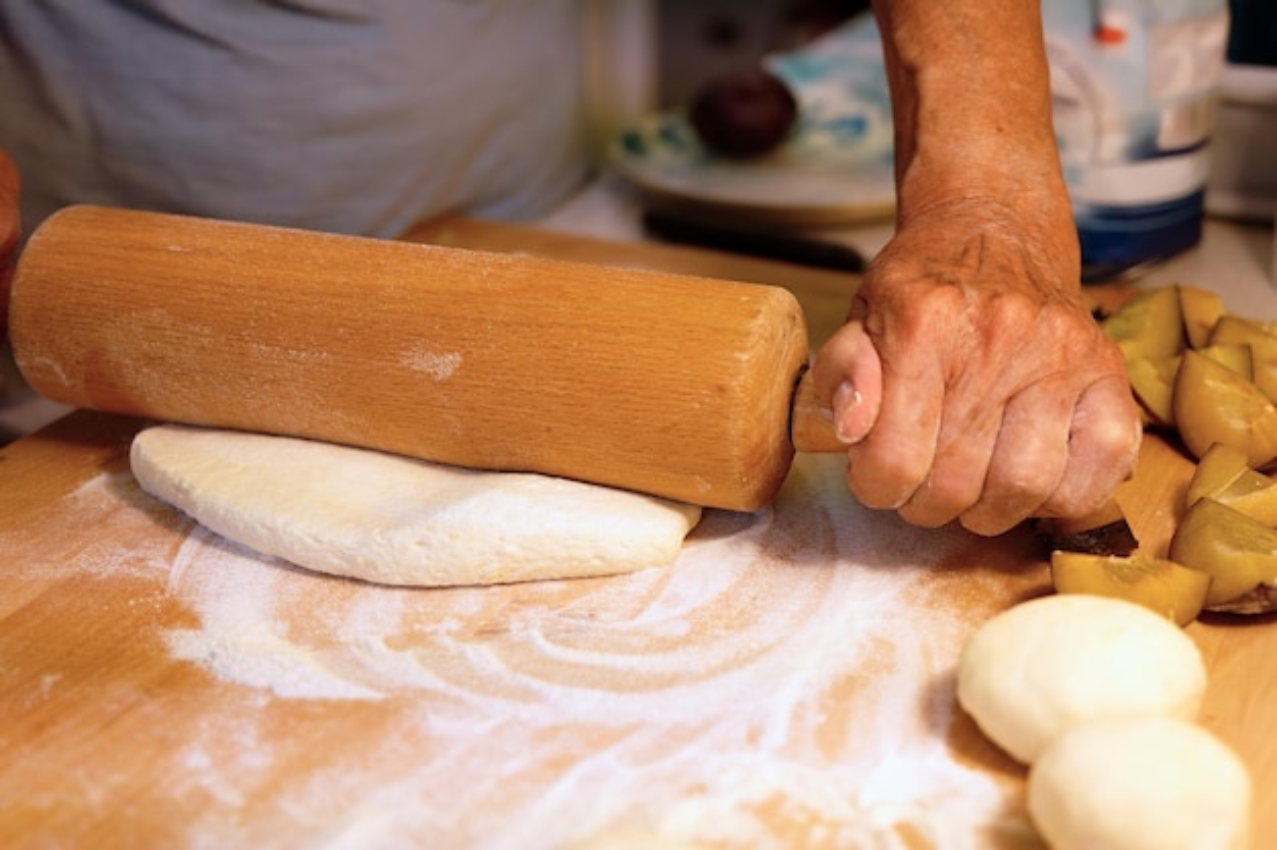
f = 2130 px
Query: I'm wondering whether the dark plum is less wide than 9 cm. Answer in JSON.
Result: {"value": true}
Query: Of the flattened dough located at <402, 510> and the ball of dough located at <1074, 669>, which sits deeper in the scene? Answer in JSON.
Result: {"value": "flattened dough"}
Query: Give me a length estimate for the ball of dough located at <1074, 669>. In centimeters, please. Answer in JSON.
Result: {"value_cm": 6.7}
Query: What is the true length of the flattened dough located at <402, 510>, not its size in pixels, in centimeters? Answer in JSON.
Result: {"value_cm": 17.6}
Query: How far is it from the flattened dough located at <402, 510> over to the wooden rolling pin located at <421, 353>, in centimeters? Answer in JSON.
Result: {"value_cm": 5.1}
